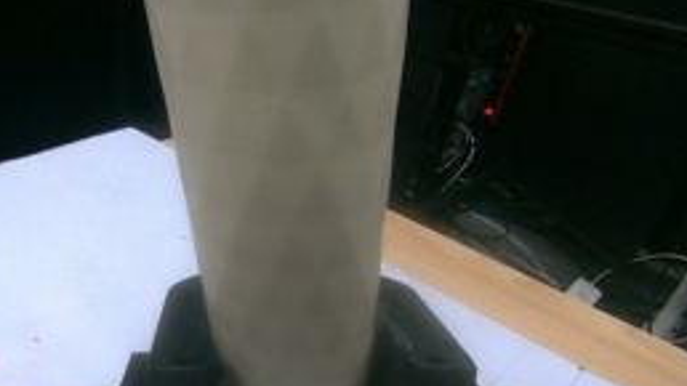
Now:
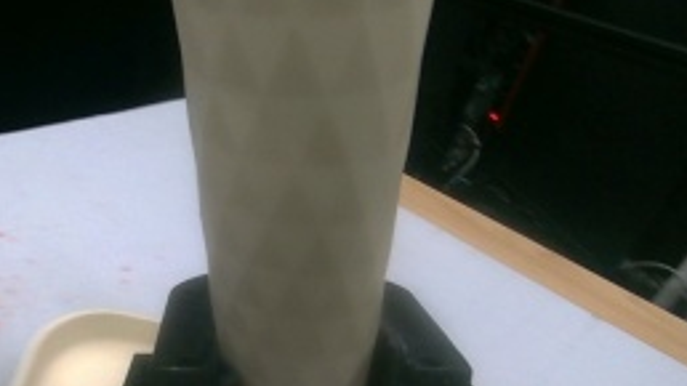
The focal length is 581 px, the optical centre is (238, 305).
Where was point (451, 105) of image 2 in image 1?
[441, 103]
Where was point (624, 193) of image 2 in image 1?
[632, 181]
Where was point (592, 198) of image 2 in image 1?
[598, 189]
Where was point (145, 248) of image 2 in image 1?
[27, 328]
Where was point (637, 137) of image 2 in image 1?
[641, 122]
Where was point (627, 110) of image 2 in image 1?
[627, 95]
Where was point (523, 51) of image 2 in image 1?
[513, 42]
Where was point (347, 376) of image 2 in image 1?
on the gripper
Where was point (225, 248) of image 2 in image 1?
moved
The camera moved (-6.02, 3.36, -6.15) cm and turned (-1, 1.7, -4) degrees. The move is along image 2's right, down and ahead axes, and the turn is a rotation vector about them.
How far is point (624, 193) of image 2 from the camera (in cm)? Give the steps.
In image 1: (632, 181)
Lens distortion: small
Corrected for the turn = (632, 181) rotated by (1, -1.7, 4) degrees = (616, 200)
Shift in x = 616 - 624 = -8 px, too small to triangulate
Depth by eye ≈ 151.8 cm
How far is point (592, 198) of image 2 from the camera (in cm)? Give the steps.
In image 1: (598, 189)
Lens distortion: small
Corrected for the turn = (598, 189) rotated by (1, -1.7, 4) degrees = (583, 205)
Shift in x = 583 - 592 = -9 px, too small to triangulate
Depth by eye ≈ 160.2 cm
